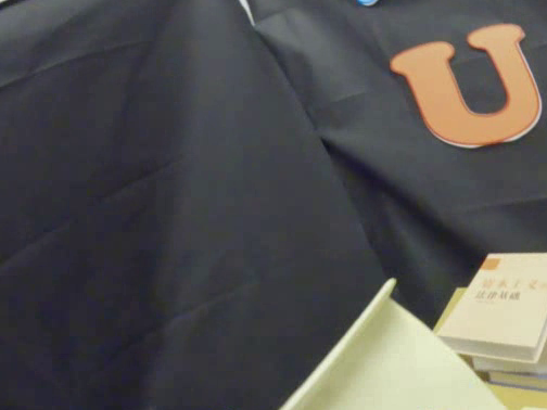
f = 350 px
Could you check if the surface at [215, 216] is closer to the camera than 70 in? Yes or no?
Yes
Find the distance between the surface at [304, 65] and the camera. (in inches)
About 38.7 in
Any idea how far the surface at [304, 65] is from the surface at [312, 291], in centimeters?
About 75.6 cm
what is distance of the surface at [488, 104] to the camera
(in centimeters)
About 69.1 cm
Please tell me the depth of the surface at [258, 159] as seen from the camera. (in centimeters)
About 93.6 cm
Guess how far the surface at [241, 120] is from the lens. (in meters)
About 0.945 m
